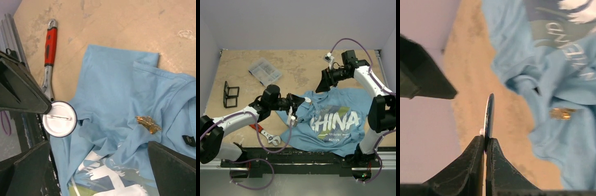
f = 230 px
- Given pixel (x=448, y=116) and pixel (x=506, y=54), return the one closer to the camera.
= pixel (x=506, y=54)
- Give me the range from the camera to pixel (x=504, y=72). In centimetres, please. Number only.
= 39.0
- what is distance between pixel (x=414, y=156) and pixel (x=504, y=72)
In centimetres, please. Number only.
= 39.0
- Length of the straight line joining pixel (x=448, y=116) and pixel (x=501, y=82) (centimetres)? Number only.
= 38.6
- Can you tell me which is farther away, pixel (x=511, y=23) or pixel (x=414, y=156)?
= pixel (x=414, y=156)
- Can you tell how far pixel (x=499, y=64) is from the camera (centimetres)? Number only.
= 40.3
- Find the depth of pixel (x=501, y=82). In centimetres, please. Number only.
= 38.8
